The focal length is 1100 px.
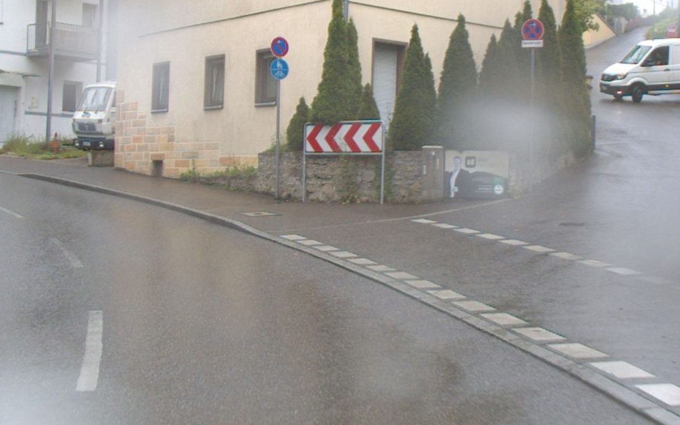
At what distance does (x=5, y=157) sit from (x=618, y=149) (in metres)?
19.5

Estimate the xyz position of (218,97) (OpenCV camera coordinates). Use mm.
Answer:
(-3000, -2718, 27175)

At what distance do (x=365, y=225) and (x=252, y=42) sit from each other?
9840 millimetres

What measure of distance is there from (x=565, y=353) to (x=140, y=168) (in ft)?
76.2

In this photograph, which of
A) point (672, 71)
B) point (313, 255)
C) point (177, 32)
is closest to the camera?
point (313, 255)

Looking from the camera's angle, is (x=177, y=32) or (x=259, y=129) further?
(x=177, y=32)

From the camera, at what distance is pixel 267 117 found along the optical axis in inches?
990

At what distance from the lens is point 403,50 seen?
24.7m

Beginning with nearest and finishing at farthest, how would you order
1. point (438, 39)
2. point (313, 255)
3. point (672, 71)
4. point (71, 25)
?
point (313, 255) → point (438, 39) → point (71, 25) → point (672, 71)

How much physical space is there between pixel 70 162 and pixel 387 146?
15330 mm

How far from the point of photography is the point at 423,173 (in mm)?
20718

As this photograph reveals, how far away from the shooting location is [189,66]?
91.1 feet

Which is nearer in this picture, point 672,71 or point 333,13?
point 333,13

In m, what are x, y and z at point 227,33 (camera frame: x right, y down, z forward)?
(-2.71, -4.13, 26.47)

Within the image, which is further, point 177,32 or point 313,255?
point 177,32

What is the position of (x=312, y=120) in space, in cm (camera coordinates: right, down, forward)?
(-56, -177, 2224)

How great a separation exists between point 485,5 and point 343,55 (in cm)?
593

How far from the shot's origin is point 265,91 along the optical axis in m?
25.4

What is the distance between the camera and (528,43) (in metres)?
20.5

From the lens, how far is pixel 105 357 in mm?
7801

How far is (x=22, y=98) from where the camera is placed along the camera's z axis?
3942 cm

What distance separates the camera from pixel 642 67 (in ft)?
139

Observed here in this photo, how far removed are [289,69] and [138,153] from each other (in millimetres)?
8578
